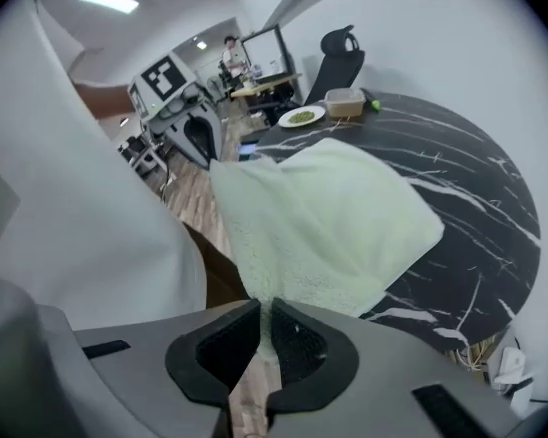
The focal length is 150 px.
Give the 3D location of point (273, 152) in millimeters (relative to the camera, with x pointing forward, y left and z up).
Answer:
(386, 0, 178)

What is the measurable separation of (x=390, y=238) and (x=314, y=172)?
0.18 metres

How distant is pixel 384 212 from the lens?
198mm

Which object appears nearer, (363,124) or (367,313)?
(367,313)

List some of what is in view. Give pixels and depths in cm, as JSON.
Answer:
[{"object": "towel", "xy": [330, 218], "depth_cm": 22.0}]

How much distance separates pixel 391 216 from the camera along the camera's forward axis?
0.628 feet

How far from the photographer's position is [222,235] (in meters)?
1.24

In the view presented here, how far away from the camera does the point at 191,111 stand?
20.0cm

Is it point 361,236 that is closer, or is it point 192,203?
point 361,236

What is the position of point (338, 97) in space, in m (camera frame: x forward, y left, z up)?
(0.398, -0.212, 0.393)

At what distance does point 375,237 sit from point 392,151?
0.709 feet

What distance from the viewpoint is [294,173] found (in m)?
0.30

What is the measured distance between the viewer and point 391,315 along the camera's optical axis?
131mm

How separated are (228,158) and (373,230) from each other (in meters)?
2.28

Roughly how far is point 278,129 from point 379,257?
467 millimetres

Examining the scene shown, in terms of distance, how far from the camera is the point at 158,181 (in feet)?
8.75

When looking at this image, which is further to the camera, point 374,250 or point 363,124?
point 363,124

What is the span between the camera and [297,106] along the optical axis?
2356 millimetres
